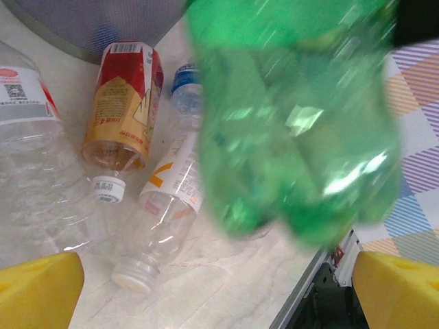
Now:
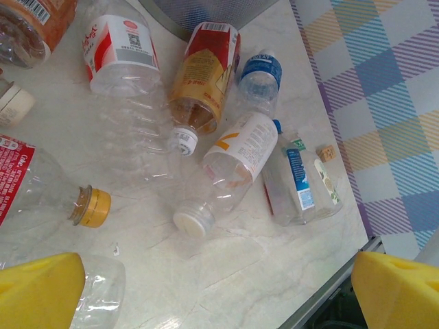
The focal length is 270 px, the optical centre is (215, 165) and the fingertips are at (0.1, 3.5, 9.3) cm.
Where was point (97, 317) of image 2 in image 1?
out of view
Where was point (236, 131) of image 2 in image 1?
[170, 160]
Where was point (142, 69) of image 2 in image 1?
[32, 125]
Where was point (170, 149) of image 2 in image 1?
[95, 201]
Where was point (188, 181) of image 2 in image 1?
[128, 226]
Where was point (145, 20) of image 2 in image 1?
[30, 61]
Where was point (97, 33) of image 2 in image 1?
out of view
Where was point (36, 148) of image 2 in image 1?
out of view
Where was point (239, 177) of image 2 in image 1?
[183, 208]
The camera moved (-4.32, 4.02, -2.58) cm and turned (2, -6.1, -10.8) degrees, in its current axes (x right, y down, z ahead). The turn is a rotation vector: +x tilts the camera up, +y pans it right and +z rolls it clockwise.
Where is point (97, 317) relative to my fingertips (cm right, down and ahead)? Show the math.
In image 1: out of view, so can't triangulate
Estimated depth ≈ 19.6 cm
Right of the camera ≈ -8.7 cm
Down from the camera ≈ 11.2 cm
From the fingertips = (right, down, depth) − fingertips = (-8.7, 11.2, 19.6) − (0.1, 3.5, 9.3) = (-8.8, 7.7, 10.3) cm
Between the fingers? no
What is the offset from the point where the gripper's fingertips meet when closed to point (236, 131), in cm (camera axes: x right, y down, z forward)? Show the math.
In image 1: (170, 160)
Lens distortion: small
With the camera's turn undone = (170, 160) rotated by (-2, 6.1, 10.8) degrees = (200, 164)
Disparity in x = 200 − 236 = -36 px
Pixels from centre = 200 − 215 = -15 px
Depth = (focal length × move right − pixels from centre × move ahead) / disparity = (270 × (-4.32) − (-15) × (-2.58)) / (-36) = (-1166.4 − 38.7) / (-36) = -1205.1 / (-36) = 33.5 cm
Right of the camera = (x − centre x) × depth / focal length = (236 − 215) × 33.5 / 270 = 2.6 cm
Down from the camera = (y − centre y) × depth / focal length = (131 − 165) × 33.5 / 270 = -4.2 cm
From the fingertips = (right, down, depth) − fingertips = (2.6, -4.2, 33.5) − (0.1, 3.5, 9.3) = (2.5, -7.7, 24.2) cm
Between the fingers? no
